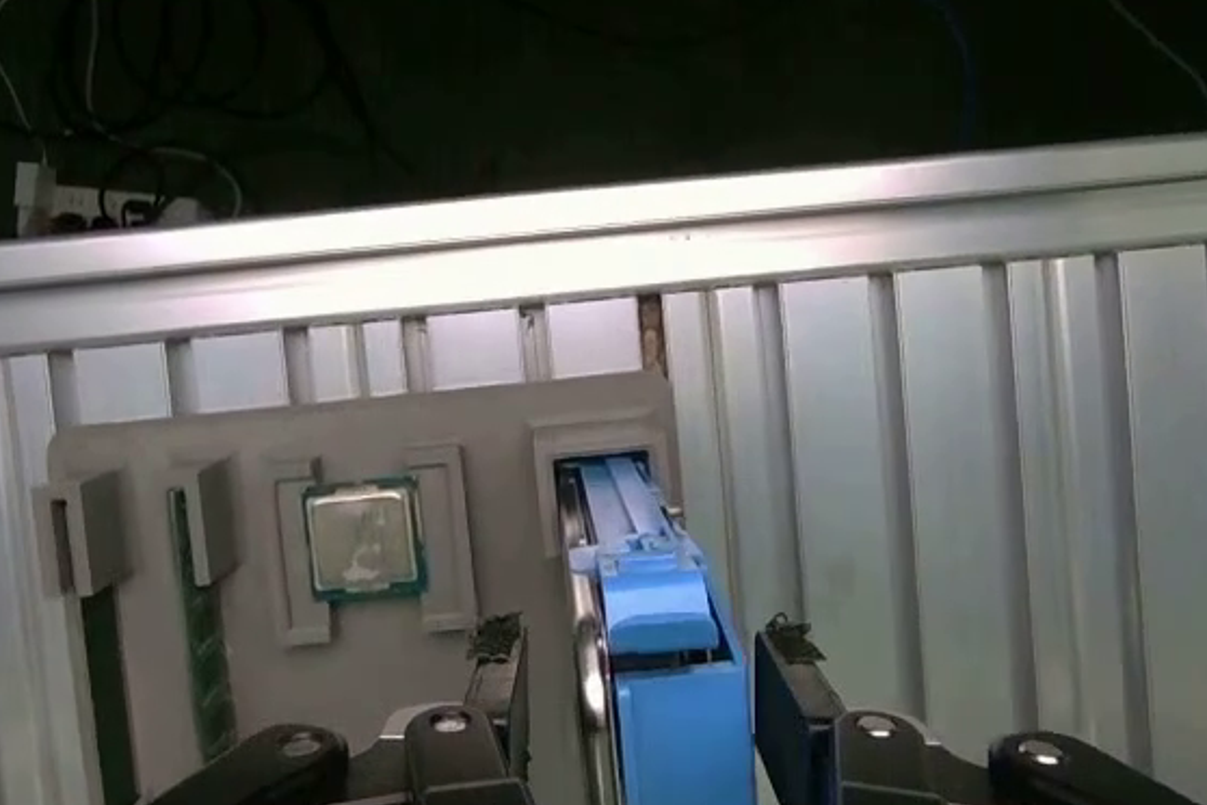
Question: Which fits the blank to make this false, farther from or closer to: 'the disk is ___ the camera than the processor chip at (364, 542)'? Return JSON.
Answer: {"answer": "farther from"}

Question: If the processor chip at (364, 542) and the disk swapped places, which one would move leftward in the picture, the processor chip at (364, 542) or the disk? Return JSON.
Answer: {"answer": "the disk"}

Question: Which way should the gripper drift, left or right, to steer clear of the grey parts tray at (161, 451)? Return JSON.
Answer: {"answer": "right"}

Question: Does the left side of the frame lie nearer to the processor chip at (364, 542) than the right side does? Return JSON.
Answer: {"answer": "yes"}

Question: If the disk and the processor chip at (364, 542) swapped places, would the disk look bigger to the camera afterward? Return JSON.
Answer: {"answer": "no"}

Question: To slide the grey parts tray at (161, 451) away from the centre of the photo, which side of it should you push on, left or right? Return JSON.
Answer: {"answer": "right"}

